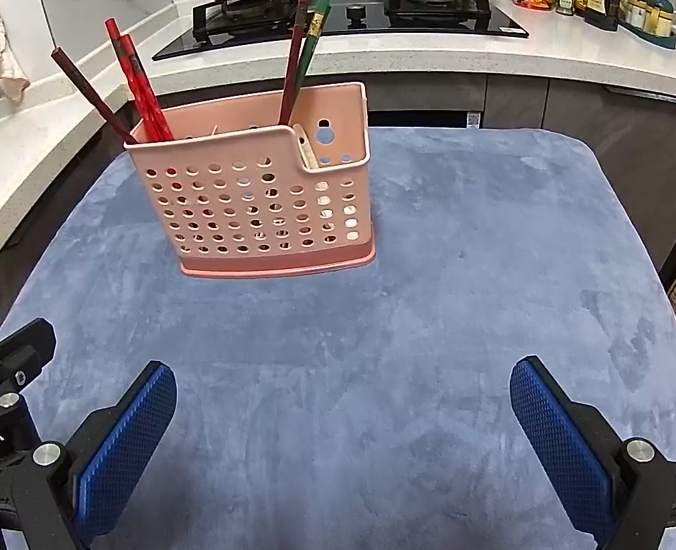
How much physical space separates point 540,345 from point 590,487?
0.847 feet

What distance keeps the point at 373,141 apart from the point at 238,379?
335mm

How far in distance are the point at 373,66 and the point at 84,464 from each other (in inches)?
26.75

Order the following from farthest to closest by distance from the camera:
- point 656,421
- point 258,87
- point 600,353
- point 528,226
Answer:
point 258,87, point 528,226, point 600,353, point 656,421

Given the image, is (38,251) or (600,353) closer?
(600,353)

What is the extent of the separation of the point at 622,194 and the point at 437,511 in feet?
2.820

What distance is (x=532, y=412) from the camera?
3.65 inches

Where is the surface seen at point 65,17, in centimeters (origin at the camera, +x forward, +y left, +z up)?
(59.3, 56.9, 51.8)

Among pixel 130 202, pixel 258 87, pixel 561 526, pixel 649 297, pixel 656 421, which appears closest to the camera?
pixel 561 526

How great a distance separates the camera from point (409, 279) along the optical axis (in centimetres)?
35.2

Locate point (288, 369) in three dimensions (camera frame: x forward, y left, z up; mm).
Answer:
(308, 37, -72)

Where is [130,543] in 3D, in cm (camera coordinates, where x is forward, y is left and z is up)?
(21.9, 14.5, -19.0)

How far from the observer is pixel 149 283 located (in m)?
0.378

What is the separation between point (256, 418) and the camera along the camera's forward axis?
0.283 meters

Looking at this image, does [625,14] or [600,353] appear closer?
[600,353]

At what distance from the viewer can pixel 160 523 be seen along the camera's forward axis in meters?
0.231

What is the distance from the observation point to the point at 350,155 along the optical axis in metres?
0.342

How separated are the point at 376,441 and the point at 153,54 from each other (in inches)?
34.94

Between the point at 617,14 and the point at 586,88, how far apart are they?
14.55 inches

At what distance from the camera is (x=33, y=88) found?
0.641 m

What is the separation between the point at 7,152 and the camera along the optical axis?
530 millimetres

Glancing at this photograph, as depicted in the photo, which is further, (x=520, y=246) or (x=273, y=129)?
(x=520, y=246)

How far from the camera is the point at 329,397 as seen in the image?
11.41 inches
